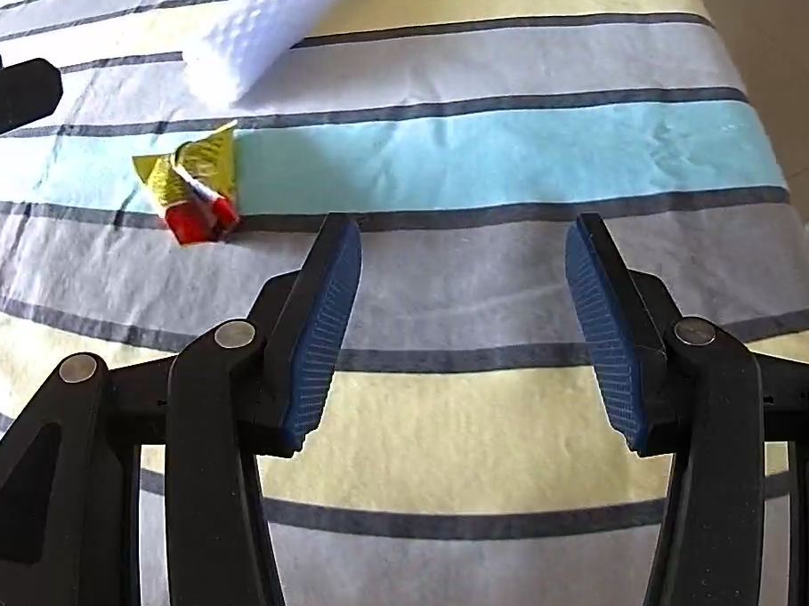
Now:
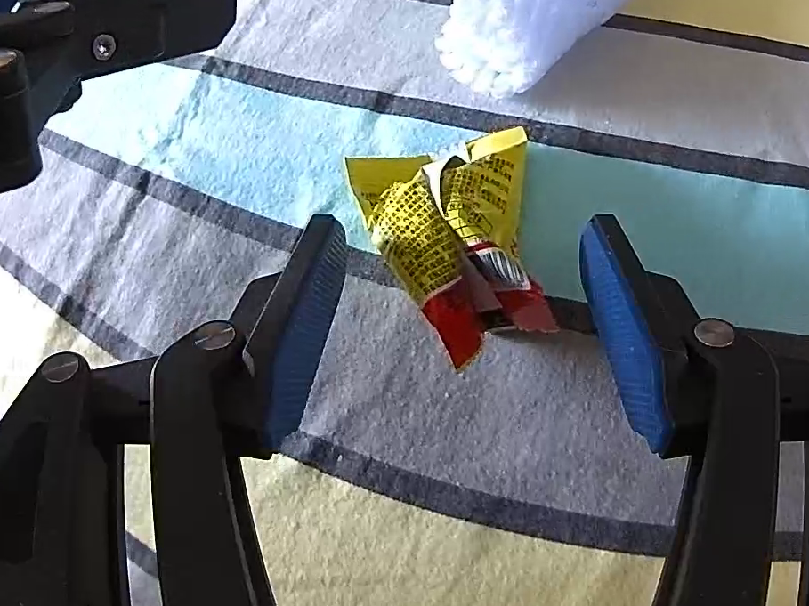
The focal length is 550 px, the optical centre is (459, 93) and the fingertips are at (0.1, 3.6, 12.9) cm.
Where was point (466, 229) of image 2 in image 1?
[194, 180]
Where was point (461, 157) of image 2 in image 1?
[191, 141]
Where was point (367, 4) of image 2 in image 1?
[153, 69]
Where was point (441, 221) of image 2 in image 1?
[179, 179]
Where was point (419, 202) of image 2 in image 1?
[166, 171]
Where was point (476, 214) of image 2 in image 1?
[200, 170]
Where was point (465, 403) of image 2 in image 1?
[209, 286]
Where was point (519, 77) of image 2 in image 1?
[234, 92]
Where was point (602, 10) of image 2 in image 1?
[289, 37]
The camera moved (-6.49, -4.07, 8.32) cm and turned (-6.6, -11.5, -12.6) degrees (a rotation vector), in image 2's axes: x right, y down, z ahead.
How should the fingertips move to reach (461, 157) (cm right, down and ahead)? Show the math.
Match in image 1: (191, 141)
Lens distortion: too large to triangulate
Depth by eye ≈ 13.8 cm
Right of the camera = (x - centre x) × depth / focal length = (461 - 459) × 13.8 / 550 = 0.1 cm
Down from the camera = (y - centre y) × depth / focal length = (157 - 93) × 13.8 / 550 = 1.6 cm
From the fingertips = (right, down, depth) - fingertips = (0.1, 1.6, 13.8) - (0.1, 3.6, 12.9) = (0.0, -2.0, 0.9) cm
Between the fingers? maybe
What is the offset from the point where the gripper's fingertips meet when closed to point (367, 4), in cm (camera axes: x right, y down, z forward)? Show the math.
Match in image 1: (153, 69)
Lens distortion: too large to triangulate
Depth by eye ≈ 20.1 cm
Right of the camera = (x - centre x) × depth / focal length = (367 - 459) × 20.1 / 550 = -3.4 cm
Down from the camera = (y - centre y) × depth / focal length = (4 - 93) × 20.1 / 550 = -3.3 cm
From the fingertips = (right, down, depth) - fingertips = (-3.4, -3.3, 20.1) - (0.1, 3.6, 12.9) = (-3.5, -6.9, 7.2) cm
Between the fingers? no
